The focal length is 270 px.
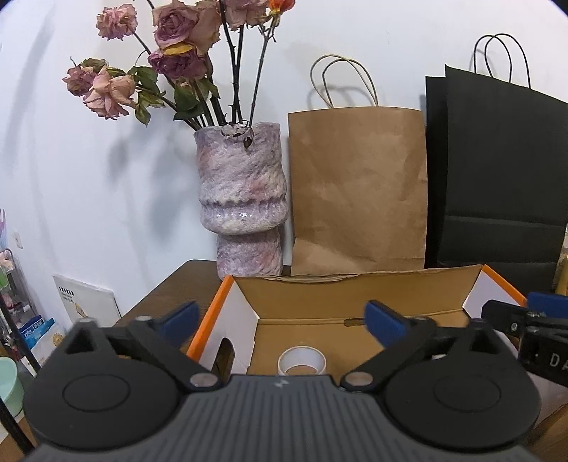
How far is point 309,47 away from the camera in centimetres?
35.4

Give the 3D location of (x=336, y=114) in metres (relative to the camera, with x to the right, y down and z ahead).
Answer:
(0.077, -0.175, 0.344)

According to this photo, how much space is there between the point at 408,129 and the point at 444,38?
0.691 feet

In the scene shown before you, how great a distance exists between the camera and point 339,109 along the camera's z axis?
1.119ft

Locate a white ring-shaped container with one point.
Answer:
[302, 360]

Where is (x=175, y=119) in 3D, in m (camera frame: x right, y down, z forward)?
(-0.145, -0.159, 0.312)

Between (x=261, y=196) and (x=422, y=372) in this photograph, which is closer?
(x=422, y=372)

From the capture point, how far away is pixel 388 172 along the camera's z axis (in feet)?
1.108

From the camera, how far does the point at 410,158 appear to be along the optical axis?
328 millimetres

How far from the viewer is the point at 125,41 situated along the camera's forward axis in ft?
1.311

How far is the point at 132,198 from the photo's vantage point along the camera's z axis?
1.761 feet

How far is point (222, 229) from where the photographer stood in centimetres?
35.2

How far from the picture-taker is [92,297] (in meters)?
0.703

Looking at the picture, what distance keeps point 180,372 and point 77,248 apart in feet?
2.847

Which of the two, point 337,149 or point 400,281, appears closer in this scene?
point 400,281

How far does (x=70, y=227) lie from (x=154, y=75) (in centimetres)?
60.6

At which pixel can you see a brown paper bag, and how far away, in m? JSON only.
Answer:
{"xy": [357, 191], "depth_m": 0.358}

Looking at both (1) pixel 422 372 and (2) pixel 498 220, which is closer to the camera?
(1) pixel 422 372

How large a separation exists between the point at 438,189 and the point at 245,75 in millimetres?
356
